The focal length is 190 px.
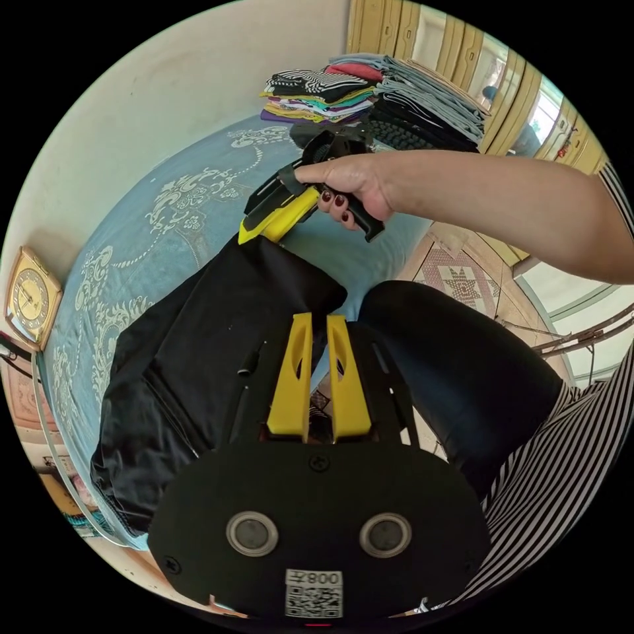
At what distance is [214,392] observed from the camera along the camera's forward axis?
0.224m

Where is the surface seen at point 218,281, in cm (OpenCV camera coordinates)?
(-15.4, -6.6, 25.4)

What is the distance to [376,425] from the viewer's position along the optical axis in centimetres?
6.2

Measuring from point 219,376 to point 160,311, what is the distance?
164 mm

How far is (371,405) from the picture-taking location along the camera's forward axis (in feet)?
0.228

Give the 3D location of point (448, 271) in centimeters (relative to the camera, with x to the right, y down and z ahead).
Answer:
(77.7, -31.9, 94.5)

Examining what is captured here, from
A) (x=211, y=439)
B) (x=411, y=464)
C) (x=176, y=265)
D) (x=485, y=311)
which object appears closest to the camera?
(x=411, y=464)

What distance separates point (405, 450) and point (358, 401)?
28 millimetres

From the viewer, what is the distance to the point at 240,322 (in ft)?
0.799

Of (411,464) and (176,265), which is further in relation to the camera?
(176,265)

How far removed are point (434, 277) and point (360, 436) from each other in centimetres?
112.0

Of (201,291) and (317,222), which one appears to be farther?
(317,222)

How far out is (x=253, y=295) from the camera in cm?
24.9

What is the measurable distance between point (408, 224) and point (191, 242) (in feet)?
1.501

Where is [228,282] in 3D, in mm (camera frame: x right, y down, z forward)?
(-136, -62, 254)

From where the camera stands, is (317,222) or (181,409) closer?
(181,409)

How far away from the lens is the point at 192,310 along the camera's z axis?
0.245m

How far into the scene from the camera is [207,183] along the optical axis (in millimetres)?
371

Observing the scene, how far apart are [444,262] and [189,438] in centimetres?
133.8

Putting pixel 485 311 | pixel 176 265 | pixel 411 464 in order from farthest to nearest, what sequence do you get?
pixel 485 311 > pixel 176 265 > pixel 411 464

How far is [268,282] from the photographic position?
0.250 metres

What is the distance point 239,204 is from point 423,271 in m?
0.966

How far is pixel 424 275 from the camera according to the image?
92.6 cm
